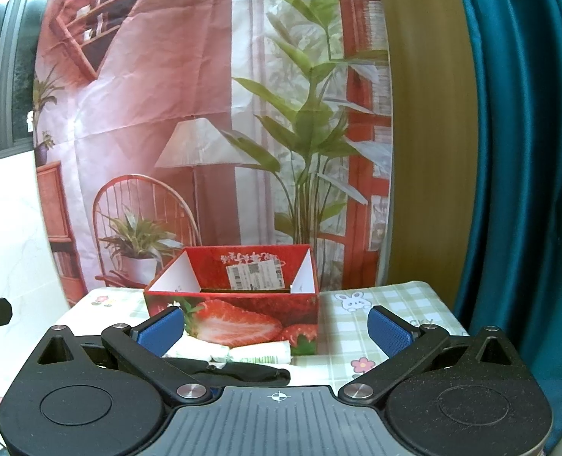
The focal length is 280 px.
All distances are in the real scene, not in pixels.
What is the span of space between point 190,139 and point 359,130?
1.412ft

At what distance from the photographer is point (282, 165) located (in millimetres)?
712

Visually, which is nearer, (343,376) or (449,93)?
(343,376)

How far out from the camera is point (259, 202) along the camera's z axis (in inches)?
29.43

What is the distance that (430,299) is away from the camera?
2.023 feet

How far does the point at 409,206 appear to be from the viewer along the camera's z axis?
2.361 feet

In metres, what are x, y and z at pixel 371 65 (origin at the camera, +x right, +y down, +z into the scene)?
(0.225, -0.405, 0.599)

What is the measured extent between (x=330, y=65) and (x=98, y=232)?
0.875 metres

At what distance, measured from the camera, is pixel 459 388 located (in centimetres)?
4.9

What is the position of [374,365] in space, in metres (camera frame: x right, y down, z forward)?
(0.162, 0.235, 0.432)

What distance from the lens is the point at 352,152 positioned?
677mm

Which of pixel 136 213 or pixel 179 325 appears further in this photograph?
pixel 136 213

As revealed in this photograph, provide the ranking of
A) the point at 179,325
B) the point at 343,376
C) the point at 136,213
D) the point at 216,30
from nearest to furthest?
1. the point at 179,325
2. the point at 343,376
3. the point at 216,30
4. the point at 136,213

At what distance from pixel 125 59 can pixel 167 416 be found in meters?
0.934

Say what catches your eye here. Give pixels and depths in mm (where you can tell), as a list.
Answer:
- open red strawberry-print box [232,314]: 453 mm
- green checked tablecloth [406,300]: 626 mm
- white soft packet [258,354]: 441 mm
- teal curtain [524,165]

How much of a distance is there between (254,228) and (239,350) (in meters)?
0.383

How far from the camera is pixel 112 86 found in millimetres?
684

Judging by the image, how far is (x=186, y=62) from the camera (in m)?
0.642
